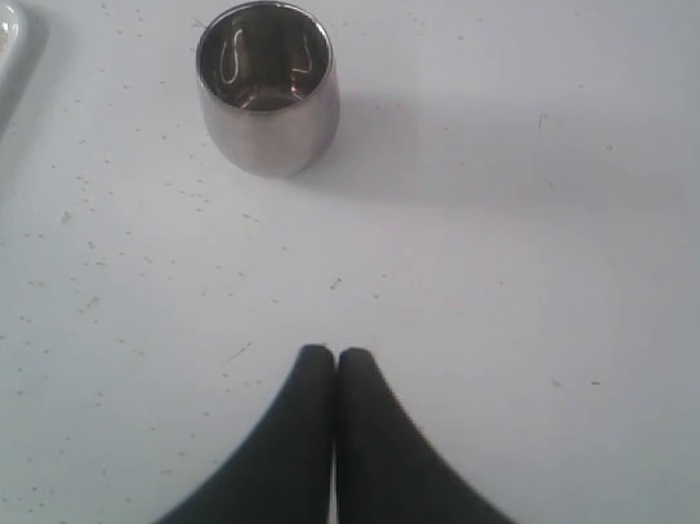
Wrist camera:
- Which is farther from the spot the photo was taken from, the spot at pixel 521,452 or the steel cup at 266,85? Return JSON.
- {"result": "steel cup at 266,85"}
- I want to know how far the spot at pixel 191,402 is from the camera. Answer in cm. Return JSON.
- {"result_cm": 32.2}
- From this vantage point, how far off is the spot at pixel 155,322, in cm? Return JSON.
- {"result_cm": 33.7}
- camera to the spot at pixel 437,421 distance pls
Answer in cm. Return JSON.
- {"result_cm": 31.9}
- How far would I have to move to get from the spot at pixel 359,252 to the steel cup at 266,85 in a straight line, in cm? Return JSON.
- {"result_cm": 11.1}
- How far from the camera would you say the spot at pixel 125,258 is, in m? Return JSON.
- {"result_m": 0.350}
